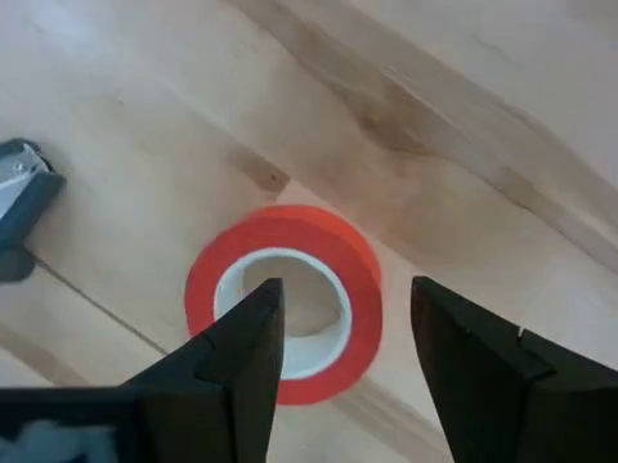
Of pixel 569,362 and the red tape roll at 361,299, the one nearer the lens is pixel 569,362.
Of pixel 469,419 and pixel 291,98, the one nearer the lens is pixel 469,419.
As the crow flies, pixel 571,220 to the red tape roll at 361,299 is 0.076 m.
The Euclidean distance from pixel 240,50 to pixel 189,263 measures 0.076 m.
